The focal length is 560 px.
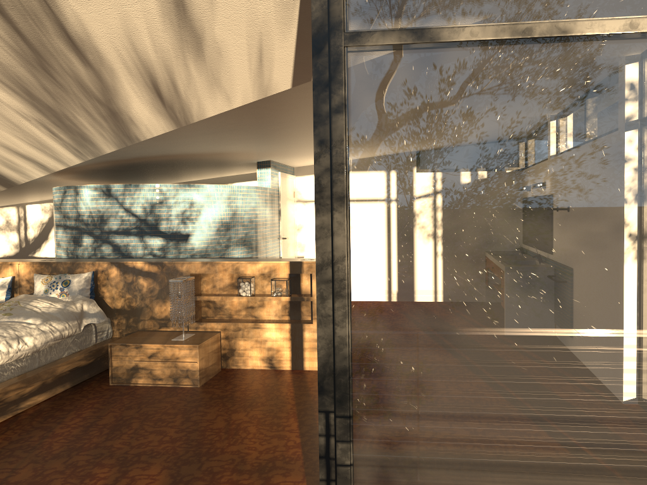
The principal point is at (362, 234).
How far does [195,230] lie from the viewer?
20.3 ft

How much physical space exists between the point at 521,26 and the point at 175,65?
225cm

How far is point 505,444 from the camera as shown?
1921 mm

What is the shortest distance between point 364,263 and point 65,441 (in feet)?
8.80

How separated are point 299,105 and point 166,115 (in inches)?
40.2

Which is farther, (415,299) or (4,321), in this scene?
(4,321)

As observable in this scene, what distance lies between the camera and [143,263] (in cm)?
511

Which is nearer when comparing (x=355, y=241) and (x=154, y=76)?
(x=355, y=241)

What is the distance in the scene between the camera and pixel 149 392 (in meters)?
4.41

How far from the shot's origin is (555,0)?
1.84 meters

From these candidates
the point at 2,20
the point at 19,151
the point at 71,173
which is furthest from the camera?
the point at 71,173

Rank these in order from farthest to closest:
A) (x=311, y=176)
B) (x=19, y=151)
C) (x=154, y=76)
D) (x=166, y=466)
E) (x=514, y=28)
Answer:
(x=311, y=176), (x=19, y=151), (x=154, y=76), (x=166, y=466), (x=514, y=28)

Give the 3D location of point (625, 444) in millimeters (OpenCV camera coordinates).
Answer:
(883, 706, 1875)

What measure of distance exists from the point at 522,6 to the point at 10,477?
11.2 feet

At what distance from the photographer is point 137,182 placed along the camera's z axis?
8296 millimetres

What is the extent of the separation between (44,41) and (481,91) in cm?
248

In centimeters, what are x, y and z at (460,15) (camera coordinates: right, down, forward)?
(33, -73, 188)

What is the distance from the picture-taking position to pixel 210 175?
8.45 metres

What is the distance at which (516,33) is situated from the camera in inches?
72.8

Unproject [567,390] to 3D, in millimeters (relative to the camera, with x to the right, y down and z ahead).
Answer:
(693, 529, 1888)

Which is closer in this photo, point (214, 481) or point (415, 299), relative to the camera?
point (415, 299)

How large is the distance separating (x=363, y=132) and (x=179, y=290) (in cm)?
337

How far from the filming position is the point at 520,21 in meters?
1.86
